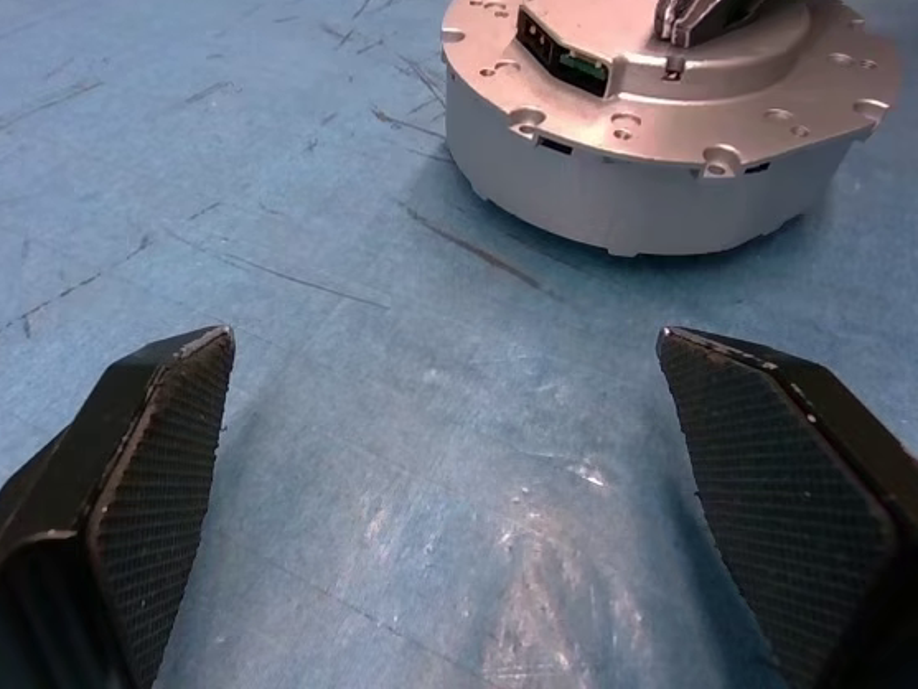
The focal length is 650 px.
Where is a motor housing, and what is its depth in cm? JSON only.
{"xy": [605, 185], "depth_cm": 12.3}
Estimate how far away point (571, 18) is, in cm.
13.2
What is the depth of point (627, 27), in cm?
12.7
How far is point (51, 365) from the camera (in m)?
0.132
